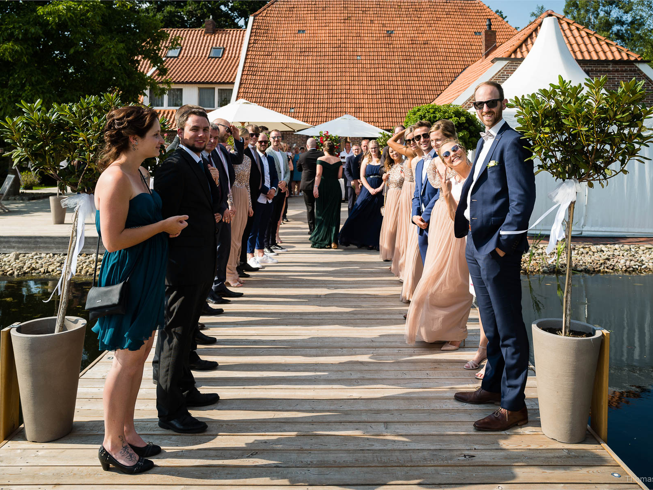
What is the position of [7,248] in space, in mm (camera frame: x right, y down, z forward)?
(-6428, 74, 11775)

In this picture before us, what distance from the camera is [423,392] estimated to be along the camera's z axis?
14.0 feet

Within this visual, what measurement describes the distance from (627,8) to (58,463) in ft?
189

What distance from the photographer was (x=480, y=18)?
1190 inches

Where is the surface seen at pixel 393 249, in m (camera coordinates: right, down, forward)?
(1.06, 0.08, 9.27)

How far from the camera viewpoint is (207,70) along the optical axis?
32.1 metres

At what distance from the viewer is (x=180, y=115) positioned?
12.8 ft

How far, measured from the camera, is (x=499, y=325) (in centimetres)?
367

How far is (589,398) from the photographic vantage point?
3.49 meters

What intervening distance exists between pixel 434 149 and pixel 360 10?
26936mm

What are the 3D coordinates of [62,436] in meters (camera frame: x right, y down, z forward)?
(-1.58, 1.15, 3.49)

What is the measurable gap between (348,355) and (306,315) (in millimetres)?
1394

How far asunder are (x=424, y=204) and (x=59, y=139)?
3377 millimetres

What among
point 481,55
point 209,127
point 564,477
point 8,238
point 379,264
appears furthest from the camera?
point 481,55

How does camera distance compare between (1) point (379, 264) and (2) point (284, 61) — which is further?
(2) point (284, 61)

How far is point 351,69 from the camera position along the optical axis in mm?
26804

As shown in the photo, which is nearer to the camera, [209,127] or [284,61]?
[209,127]

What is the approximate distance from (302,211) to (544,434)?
625 inches

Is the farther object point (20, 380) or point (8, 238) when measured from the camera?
point (8, 238)

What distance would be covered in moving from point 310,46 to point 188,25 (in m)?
20.9

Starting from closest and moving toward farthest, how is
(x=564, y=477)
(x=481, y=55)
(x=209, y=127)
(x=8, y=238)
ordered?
(x=564, y=477), (x=209, y=127), (x=8, y=238), (x=481, y=55)

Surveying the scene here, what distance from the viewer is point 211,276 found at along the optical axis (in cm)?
377

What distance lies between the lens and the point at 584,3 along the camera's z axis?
50538mm
